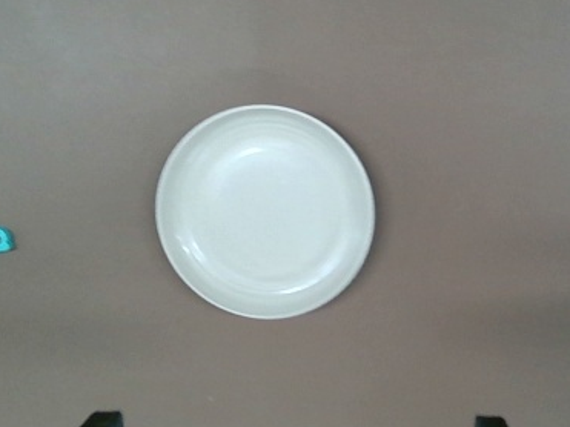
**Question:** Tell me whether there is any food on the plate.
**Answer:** No, the plate is empty.

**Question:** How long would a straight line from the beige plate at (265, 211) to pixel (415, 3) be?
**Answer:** 233 millimeters

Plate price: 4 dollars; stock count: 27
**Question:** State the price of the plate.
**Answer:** The plate's price is 4 dollars.

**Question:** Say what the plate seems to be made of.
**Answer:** Glazed ceramic, by the look of it

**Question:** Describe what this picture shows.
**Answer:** An empty, round white plate sits on a plain brownish-grey surface, with part of a small teal object at the left edge and two dark tips at the bottom edge.

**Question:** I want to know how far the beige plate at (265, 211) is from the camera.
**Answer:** 565 millimeters

